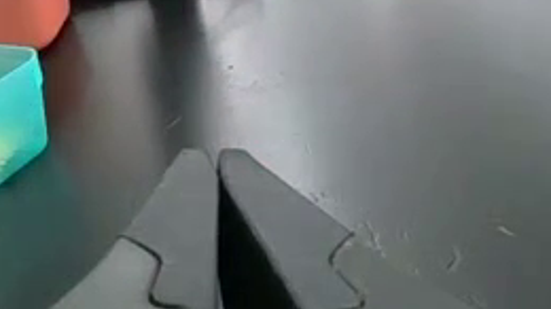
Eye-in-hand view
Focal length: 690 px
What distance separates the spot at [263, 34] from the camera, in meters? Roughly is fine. roughly 0.58 meters
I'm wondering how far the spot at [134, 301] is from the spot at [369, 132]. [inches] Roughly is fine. roughly 15 inches
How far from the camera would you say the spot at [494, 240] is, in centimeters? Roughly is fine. roughly 34 centimeters
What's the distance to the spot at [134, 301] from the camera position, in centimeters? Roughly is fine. roughly 6 centimeters
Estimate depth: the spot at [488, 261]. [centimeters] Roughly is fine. roughly 33 centimeters
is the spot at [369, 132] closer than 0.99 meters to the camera yep
